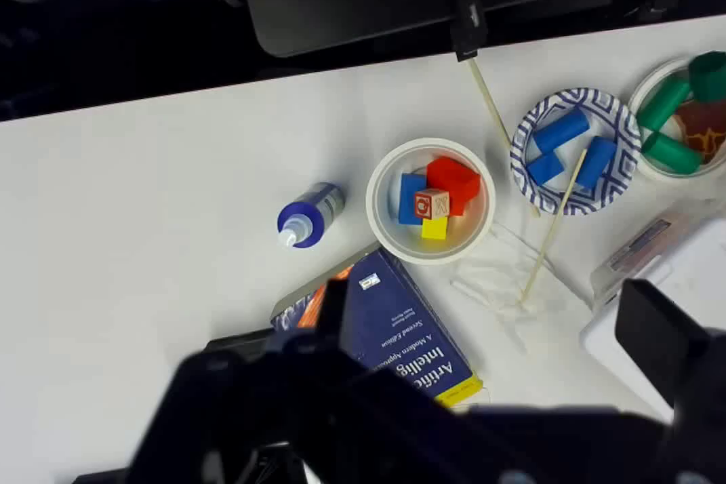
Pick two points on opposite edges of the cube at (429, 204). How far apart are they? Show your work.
True size ≈ 4.2 cm
Opposite edges: (414, 204), (449, 204)
Size in pixels = 449 - 414 = 35 px
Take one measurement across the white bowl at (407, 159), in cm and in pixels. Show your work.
True size ≈ 15.5 cm
Opposite edges: (385, 246), (475, 155)
Size in pixels = √((475 - 385)² + (246 - 155)²) = 128 px
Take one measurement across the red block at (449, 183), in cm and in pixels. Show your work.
True size ≈ 6.5 cm
Opposite edges: (427, 168), (470, 199)
Size in pixels = √((470 - 427)² + (199 - 168)²) = 53 px
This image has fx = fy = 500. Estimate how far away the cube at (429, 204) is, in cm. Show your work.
Depth = focal length · true size / size in pixels = 500 · 4.2 / 35 = 60.0 cm
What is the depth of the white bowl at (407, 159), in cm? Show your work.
Depth = focal length · true size / size in pixels = 500 · 15.5 / 128 = 60.5 cm
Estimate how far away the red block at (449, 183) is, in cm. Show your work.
Depth = focal length · true size / size in pixels = 500 · 6.5 / 53 = 61.3 cm
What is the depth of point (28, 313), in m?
0.738
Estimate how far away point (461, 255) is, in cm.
61.5
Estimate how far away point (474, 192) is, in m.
0.609
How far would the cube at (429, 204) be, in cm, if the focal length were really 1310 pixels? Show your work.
Depth = focal length · true size / size in pixels = 1310 · 4.2 / 35 = 157.2 cm
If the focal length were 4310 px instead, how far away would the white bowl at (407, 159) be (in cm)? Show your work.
Depth = focal length · true size / size in pixels = 4310 · 15.5 / 128 = 521.9 cm
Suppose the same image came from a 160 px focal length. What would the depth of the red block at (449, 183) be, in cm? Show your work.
Depth = focal length · true size / size in pixels = 160 · 6.5 / 53 = 19.6 cm
